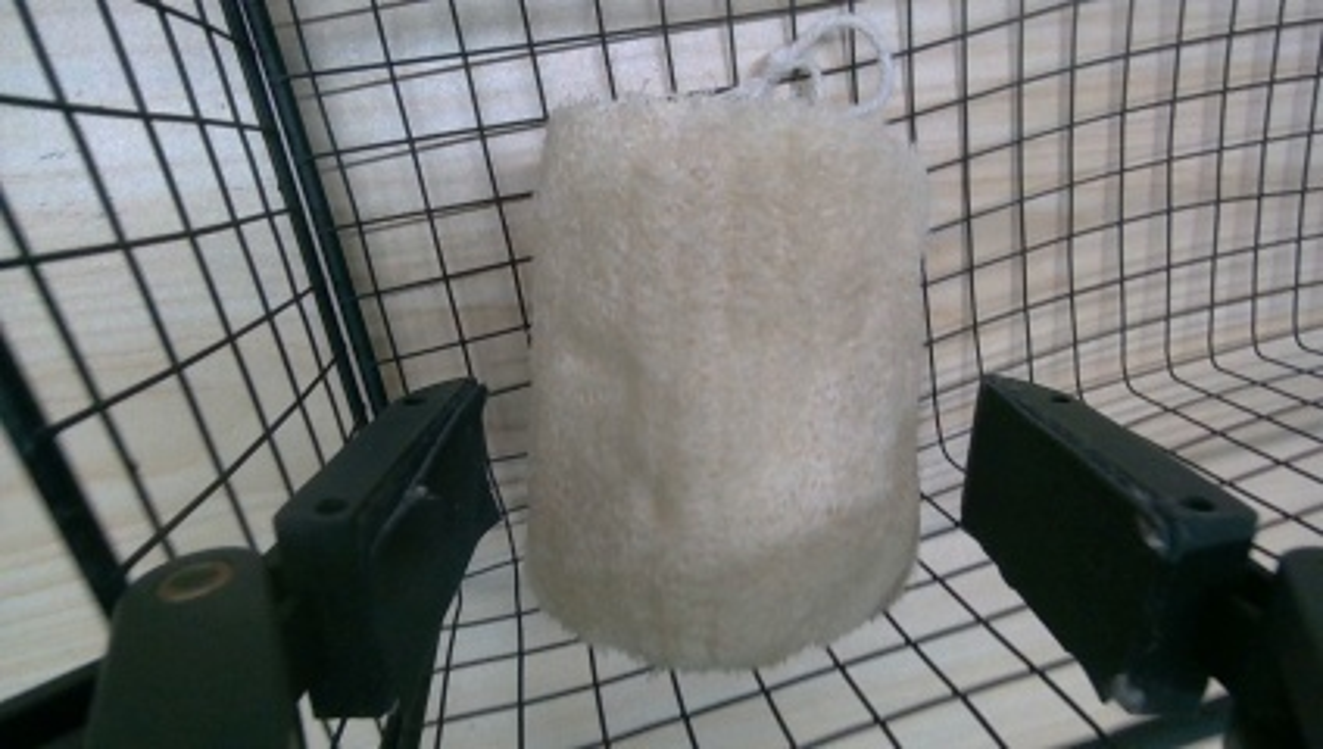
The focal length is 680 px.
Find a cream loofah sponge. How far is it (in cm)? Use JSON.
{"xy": [719, 376], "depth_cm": 8.7}
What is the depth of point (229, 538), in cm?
13.9
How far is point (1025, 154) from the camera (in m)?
0.15
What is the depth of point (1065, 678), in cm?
20.1
